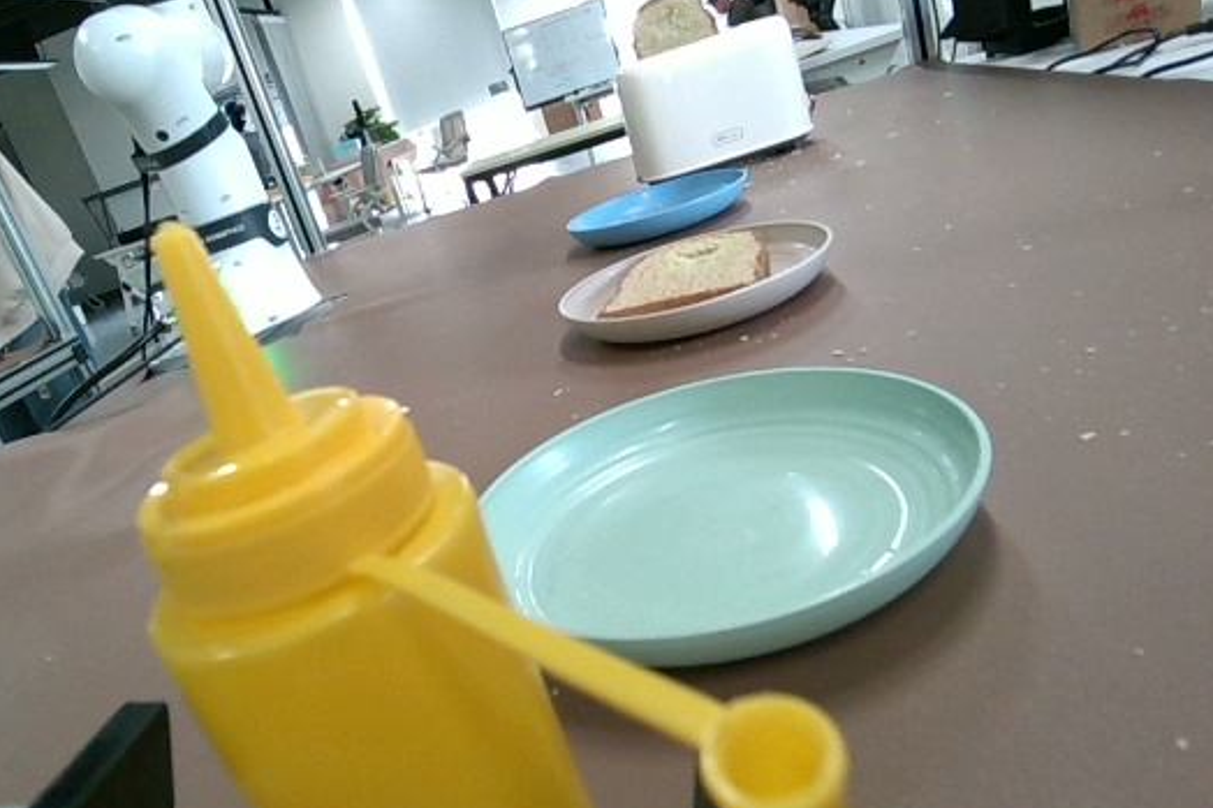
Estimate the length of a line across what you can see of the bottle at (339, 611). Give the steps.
Actual span ≈ 4.3 cm
Opposite edges: (175, 673), (491, 554)
Apparent span = √((491 − 175)² + (673 − 554)²) = 338 px
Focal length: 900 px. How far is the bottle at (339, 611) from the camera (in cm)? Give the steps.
Depth = focal length × actual span ÷ apparent span = 900 × 4.3 ÷ 338 = 11.4 cm
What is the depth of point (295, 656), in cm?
10.5
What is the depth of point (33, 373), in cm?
183.3
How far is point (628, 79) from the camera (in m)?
1.14
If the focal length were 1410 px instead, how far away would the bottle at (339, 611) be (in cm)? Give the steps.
Depth = focal length × actual span ÷ apparent span = 1410 × 4.3 ÷ 338 = 17.9 cm
